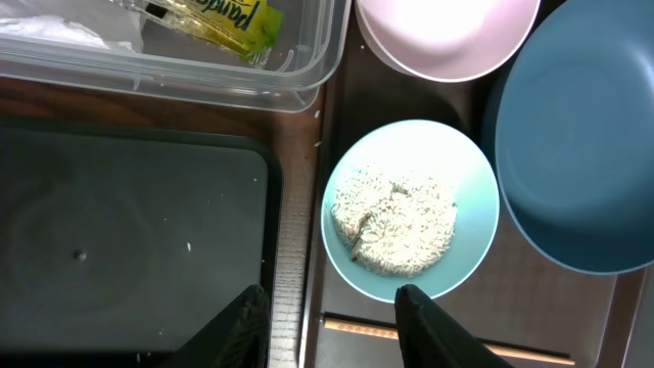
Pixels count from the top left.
Q1. Hey, is the black tray at (139, 209) off to the left of your fingertips? Write 1 for yes and 0 for no.
A1. 1

Q2. So, is the light-blue bowl at (423, 144) currently right of my fingers? Write 1 for yes and 0 for no.
A2. 1

Q3. Compared to the black tray at (139, 209), is the light-blue bowl at (423, 144) down or up on screen?
A3. up

Q4. So if the arm pushes the gripper 40 centimeters forward, do the fingertips end up past the light-blue bowl at (423, 144) or not? Write 1 for yes and 0 for no.
A4. 1

